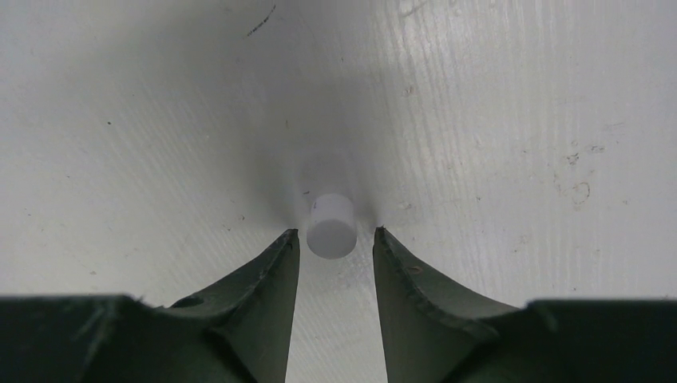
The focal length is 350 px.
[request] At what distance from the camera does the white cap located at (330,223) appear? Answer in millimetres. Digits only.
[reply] 131
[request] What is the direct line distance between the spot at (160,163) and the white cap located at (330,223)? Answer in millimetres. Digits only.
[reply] 73
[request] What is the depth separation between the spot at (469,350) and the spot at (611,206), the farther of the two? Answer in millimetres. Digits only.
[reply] 99
